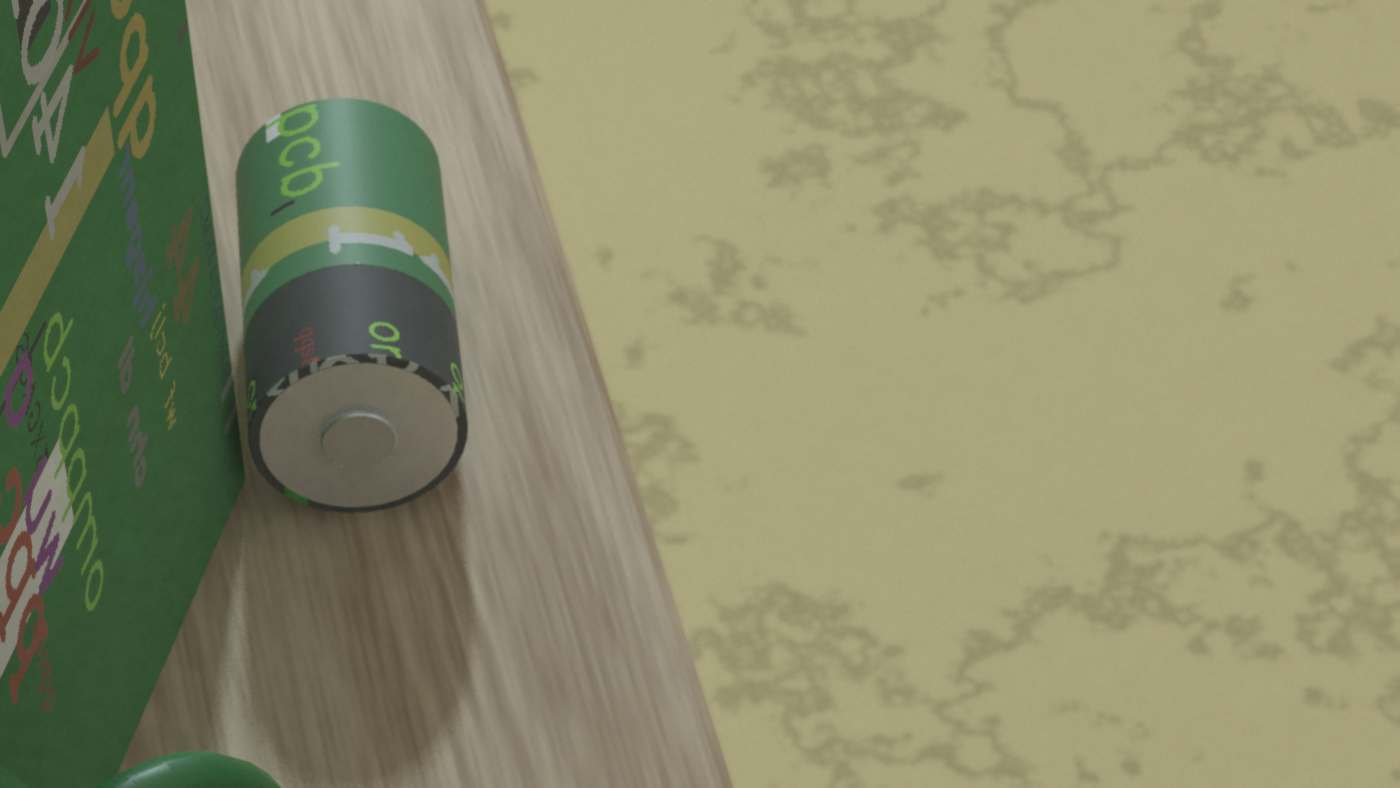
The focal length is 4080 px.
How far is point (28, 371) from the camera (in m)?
0.52
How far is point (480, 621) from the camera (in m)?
0.61
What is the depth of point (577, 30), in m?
1.95
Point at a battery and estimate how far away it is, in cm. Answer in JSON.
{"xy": [348, 308], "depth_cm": 60.9}
